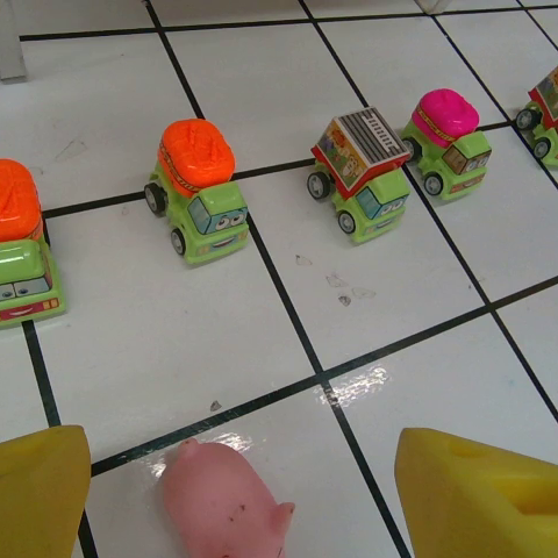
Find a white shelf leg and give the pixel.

(5, 47)

